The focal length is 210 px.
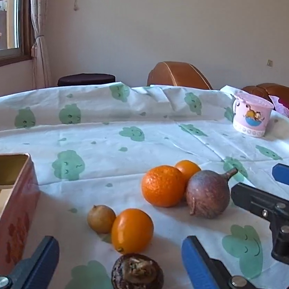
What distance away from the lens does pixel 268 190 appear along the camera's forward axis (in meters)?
0.264

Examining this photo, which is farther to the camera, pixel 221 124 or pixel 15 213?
pixel 221 124

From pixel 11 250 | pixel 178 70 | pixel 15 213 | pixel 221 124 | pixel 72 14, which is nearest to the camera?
pixel 11 250

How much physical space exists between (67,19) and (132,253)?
105.11 inches

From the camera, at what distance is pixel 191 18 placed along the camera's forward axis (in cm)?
219.5

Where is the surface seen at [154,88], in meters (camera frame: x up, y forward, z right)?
(0.138, 0.507, 0.027)

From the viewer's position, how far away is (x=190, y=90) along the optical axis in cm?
52.7

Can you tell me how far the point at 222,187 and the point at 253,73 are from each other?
2881mm

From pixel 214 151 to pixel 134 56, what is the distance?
7.561 ft

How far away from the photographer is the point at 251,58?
2.391m

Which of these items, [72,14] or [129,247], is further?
[72,14]

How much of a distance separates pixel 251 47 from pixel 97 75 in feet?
6.531

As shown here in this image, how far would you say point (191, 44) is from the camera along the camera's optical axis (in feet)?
7.665

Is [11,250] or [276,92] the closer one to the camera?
[11,250]

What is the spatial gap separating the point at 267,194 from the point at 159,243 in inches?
3.92

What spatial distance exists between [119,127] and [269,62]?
114.40 inches

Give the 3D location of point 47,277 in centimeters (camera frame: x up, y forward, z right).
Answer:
(-6.0, 7.5, -4.4)

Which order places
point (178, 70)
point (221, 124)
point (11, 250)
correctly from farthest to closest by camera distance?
point (178, 70) → point (221, 124) → point (11, 250)

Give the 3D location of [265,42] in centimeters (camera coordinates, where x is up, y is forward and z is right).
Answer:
(144.1, 228.8, 164.1)

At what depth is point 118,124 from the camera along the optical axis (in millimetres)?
415

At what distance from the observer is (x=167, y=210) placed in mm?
209

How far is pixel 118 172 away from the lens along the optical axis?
0.861ft

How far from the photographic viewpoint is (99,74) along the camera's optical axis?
2.228 metres
